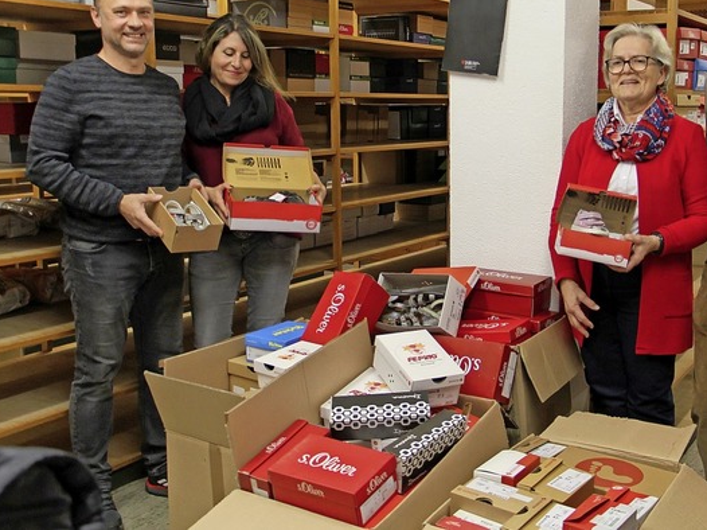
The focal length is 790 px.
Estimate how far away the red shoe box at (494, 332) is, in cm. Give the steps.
Edge pixels: (459, 326), (531, 333)
Physical size ≈ 19.8 cm
Size in the image = √((531 − 459)² + (333 − 326)²) = 72 px
Distance from the camera = focal length × physical size / size in the image = 790 × 19.8 / 72 = 217.2 cm
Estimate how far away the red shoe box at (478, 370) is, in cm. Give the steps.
Edge pixels: (435, 338), (517, 353)
Physical size ≈ 21.1 cm
Size in the image = √((517 − 435)² + (353 − 338)²) = 83 px
Distance from the camera = focal length × physical size / size in the image = 790 × 21.1 / 83 = 200.8 cm
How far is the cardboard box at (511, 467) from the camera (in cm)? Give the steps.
Edge pixels: (474, 474), (540, 459)
Physical size ≈ 14.2 cm
Size in the image = √((540 − 474)² + (474 − 459)²) = 68 px
Distance from the camera = focal length × physical size / size in the image = 790 × 14.2 / 68 = 165.0 cm
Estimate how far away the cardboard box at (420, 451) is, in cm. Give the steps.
Edge pixels: (396, 471), (467, 416)
Physical size ≈ 18.6 cm
Size in the image = √((467 − 396)² + (471 − 416)²) = 90 px
Distance from the camera = focal length × physical size / size in the image = 790 × 18.6 / 90 = 163.3 cm
